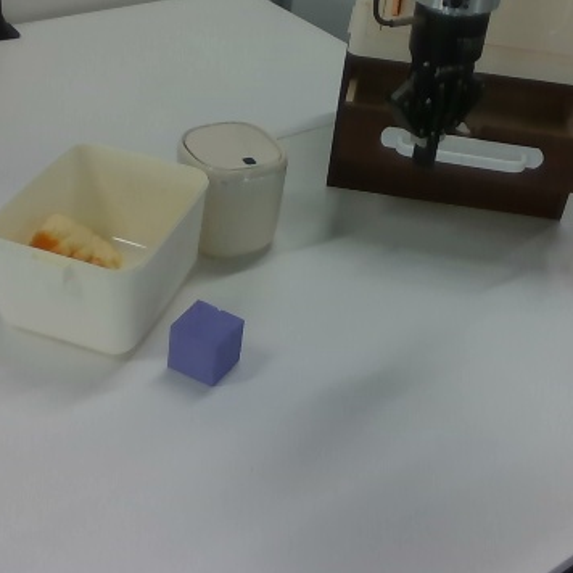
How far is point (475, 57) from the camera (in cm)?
96.7
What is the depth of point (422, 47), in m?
0.969
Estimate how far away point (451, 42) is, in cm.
95.2
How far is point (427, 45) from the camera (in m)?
0.964
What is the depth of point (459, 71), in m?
1.005
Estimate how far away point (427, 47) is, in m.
0.965
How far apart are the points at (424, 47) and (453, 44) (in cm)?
3.0
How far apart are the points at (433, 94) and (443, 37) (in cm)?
6.8
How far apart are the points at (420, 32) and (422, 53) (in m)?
0.020
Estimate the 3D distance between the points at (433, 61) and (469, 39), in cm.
4.2
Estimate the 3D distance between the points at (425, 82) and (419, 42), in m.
0.041
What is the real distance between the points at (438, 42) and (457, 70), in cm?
5.8
